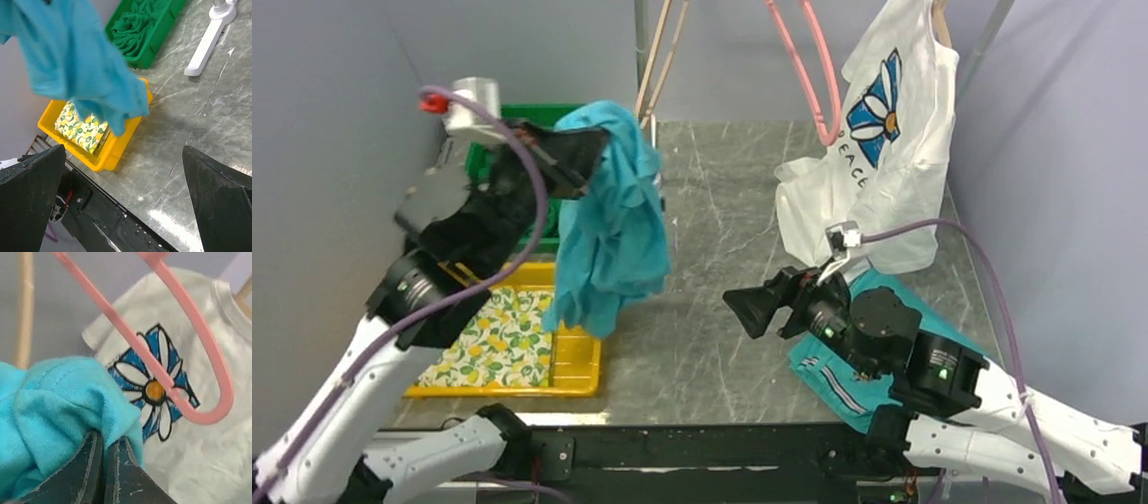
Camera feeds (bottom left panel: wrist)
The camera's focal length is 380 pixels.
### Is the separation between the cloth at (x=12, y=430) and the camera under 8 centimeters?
No.

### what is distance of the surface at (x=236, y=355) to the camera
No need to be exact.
61 centimeters.

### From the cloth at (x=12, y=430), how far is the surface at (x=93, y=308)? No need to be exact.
71 centimeters.

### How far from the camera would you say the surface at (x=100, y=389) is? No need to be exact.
14 centimeters.

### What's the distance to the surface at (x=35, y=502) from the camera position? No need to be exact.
8 centimeters.

